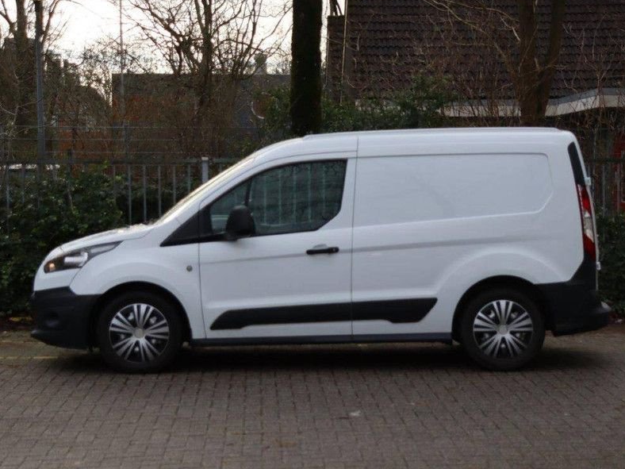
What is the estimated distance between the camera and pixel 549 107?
2261 cm

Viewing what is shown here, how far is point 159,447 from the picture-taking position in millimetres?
7277

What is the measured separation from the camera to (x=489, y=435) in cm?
750

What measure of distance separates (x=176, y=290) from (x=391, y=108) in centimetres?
614

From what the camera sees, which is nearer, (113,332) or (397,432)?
(397,432)

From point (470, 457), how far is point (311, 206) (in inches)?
138

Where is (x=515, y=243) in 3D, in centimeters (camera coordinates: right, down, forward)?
(168, 7, 989)

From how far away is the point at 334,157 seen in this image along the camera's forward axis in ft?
32.8

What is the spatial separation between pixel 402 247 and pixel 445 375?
3.63 ft

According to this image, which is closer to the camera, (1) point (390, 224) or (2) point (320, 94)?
(1) point (390, 224)

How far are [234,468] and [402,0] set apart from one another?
20416 millimetres

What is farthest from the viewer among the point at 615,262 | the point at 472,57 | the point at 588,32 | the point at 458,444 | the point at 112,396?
the point at 588,32

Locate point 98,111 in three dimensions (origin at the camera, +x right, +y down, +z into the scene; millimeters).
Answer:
(-5647, -3248, 31842)

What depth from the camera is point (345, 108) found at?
1615 centimetres

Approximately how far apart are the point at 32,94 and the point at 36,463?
1086 inches

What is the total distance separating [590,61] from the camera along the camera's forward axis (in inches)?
869

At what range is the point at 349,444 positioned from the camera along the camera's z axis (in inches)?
287

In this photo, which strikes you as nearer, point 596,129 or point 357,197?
point 357,197

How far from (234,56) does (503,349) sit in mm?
16944

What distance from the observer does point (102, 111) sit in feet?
105

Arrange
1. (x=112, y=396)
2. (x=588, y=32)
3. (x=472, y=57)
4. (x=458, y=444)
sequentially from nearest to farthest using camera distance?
(x=458, y=444)
(x=112, y=396)
(x=472, y=57)
(x=588, y=32)

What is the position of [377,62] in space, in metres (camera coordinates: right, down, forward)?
(1.28, -3.41, 23.81)

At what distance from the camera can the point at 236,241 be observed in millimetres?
9908
